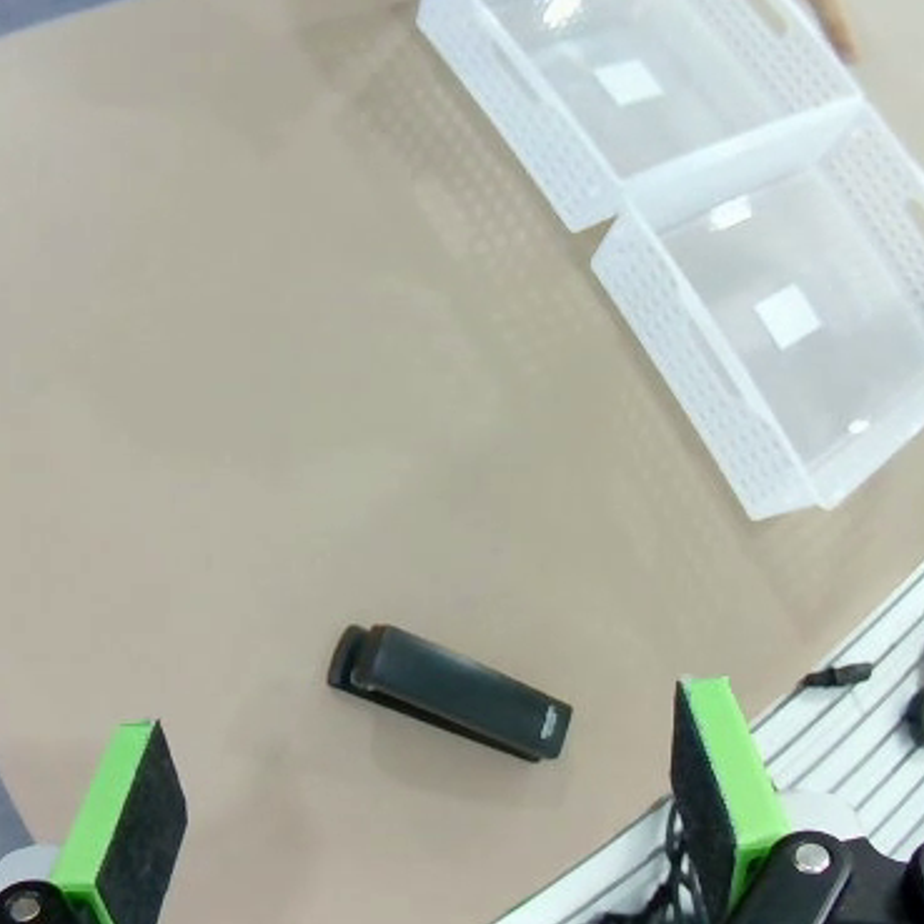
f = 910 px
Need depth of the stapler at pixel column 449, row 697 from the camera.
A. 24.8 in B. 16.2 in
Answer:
B
